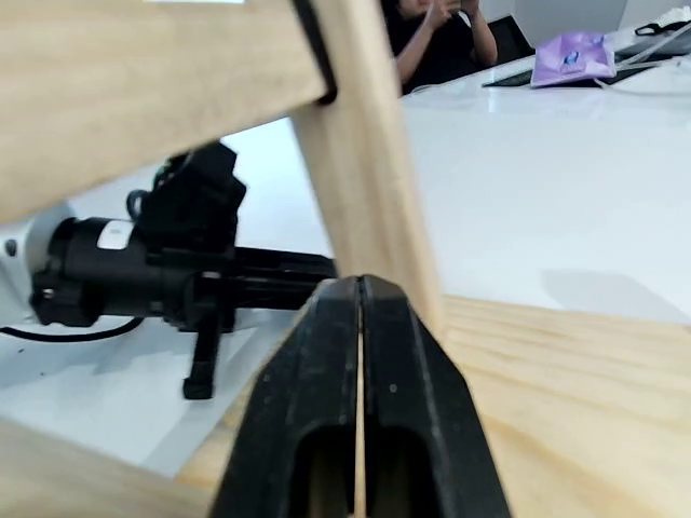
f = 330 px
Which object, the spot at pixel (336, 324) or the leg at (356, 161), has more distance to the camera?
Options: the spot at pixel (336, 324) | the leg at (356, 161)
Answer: the leg at (356, 161)
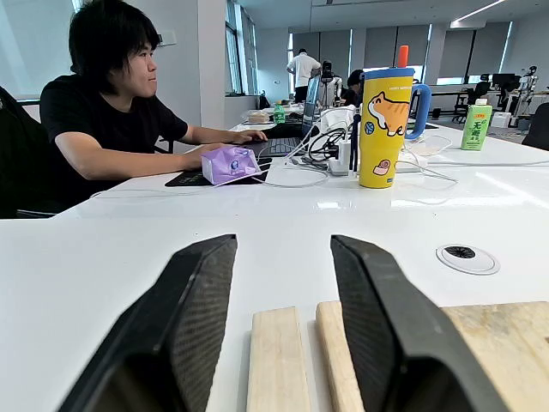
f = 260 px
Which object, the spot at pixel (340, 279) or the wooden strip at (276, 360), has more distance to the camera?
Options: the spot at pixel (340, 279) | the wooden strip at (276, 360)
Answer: the wooden strip at (276, 360)
